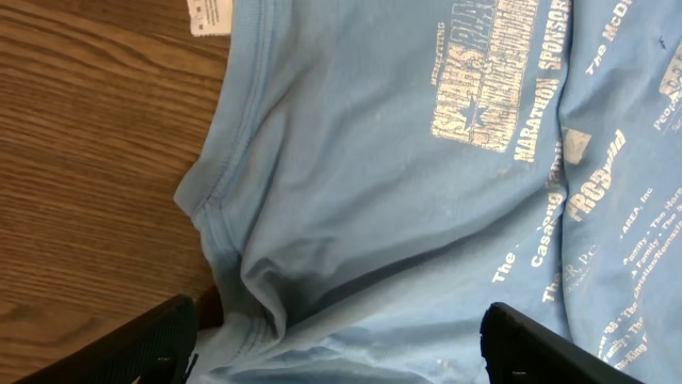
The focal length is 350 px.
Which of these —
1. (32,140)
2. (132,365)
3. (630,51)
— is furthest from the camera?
(630,51)

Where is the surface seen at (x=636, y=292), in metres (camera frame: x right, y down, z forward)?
(0.204, 0.069, 0.238)

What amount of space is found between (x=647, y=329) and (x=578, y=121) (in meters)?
0.162

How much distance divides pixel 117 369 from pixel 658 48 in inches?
11.78

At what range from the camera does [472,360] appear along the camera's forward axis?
9.27 inches

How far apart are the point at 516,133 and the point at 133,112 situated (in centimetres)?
21.8

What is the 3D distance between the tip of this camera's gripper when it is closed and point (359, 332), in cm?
13.7

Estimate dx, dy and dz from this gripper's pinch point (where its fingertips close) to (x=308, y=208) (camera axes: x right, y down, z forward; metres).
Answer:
(-0.019, -0.025, 0.106)

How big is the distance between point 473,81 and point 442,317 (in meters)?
0.149

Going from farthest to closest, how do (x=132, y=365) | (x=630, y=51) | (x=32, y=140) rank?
(x=630, y=51), (x=32, y=140), (x=132, y=365)

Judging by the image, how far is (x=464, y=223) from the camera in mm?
216

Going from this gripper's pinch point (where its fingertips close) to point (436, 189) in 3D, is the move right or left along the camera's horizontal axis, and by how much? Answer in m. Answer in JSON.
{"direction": "right", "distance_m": 0.058}

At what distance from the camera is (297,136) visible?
195 mm

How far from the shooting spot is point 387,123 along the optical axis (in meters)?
0.199

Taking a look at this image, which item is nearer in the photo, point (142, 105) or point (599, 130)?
point (142, 105)

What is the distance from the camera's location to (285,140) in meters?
0.194

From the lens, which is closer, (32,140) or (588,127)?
(32,140)

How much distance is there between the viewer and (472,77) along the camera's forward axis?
199 mm

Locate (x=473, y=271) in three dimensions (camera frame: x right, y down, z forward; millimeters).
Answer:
(85, 51, 223)

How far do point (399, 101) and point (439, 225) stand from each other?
79mm

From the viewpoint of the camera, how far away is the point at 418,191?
0.209 meters

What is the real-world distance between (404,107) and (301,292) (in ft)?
0.412

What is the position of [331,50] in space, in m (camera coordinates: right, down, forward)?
(-0.006, -0.077, 0.188)

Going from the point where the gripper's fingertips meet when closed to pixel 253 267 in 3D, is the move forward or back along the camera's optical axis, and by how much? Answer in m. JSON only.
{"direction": "forward", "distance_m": 0.103}

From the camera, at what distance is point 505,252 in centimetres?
22.3

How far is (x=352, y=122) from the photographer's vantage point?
19.7cm
